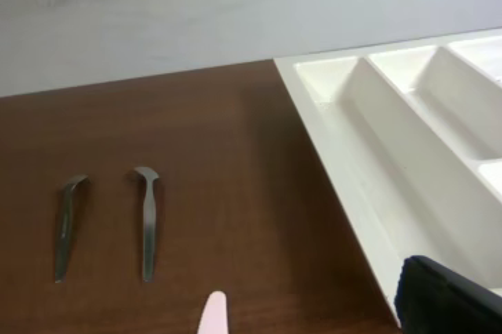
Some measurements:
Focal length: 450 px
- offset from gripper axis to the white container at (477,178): Right: 0.190 m / down: 0.088 m.
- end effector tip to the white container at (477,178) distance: 0.273 m.
